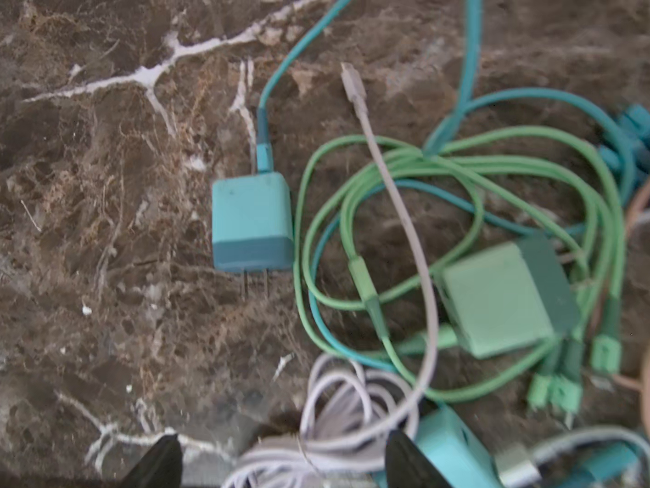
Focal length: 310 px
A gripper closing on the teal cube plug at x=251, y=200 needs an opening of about 4 cm.
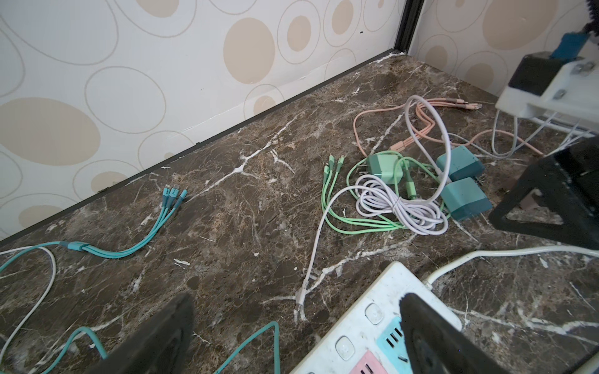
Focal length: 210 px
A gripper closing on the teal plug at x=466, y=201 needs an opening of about 5 cm.
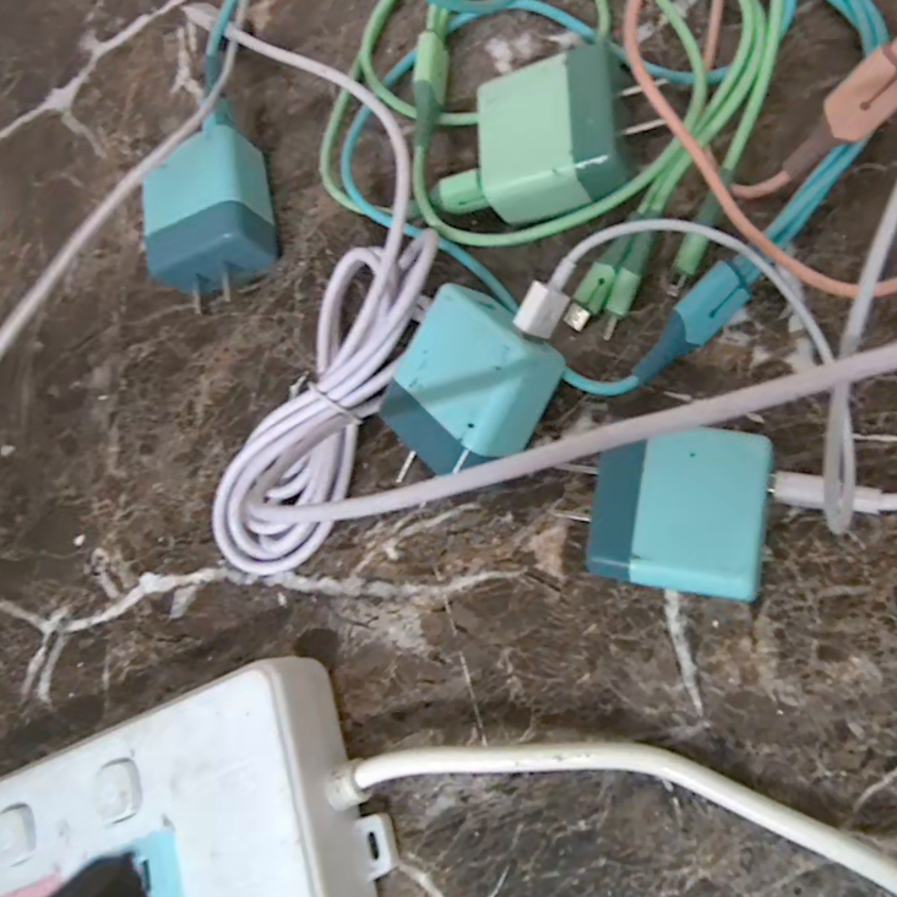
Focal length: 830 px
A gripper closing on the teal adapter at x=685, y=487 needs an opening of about 4 cm.
